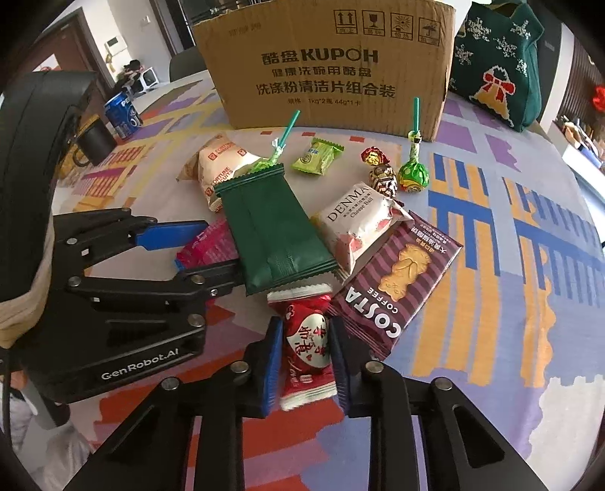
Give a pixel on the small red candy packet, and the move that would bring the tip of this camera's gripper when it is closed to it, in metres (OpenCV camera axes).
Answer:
[307, 343], offset (0.000, 0.003, -0.024)

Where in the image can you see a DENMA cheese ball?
(355, 223)

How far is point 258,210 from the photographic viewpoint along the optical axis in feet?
0.449

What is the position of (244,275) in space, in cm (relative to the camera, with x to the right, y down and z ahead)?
(-3.4, 0.8, 12.4)

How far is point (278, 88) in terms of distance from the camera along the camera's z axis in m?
0.178

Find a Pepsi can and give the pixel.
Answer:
(123, 113)

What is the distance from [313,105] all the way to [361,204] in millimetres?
136

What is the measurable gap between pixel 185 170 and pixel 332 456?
0.777 feet

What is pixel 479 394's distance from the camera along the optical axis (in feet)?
0.296

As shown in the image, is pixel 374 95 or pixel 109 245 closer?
pixel 109 245

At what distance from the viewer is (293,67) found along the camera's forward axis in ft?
0.501

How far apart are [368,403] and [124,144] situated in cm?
57.8

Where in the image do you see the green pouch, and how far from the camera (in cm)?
(272,234), 13.0 cm

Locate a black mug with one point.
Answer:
(92,143)

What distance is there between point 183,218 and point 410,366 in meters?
0.205

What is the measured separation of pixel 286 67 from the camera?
154 millimetres

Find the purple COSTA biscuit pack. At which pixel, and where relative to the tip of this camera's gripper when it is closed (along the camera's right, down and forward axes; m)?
(397, 279), offset (0.050, -0.026, -0.006)

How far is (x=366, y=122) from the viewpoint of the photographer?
192mm

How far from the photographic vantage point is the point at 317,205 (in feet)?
0.543

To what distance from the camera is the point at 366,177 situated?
17.3 centimetres

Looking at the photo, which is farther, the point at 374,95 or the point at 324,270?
the point at 374,95

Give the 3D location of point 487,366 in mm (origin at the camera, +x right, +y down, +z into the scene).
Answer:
(109, 64, 97)

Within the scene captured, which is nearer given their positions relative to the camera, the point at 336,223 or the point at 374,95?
the point at 336,223
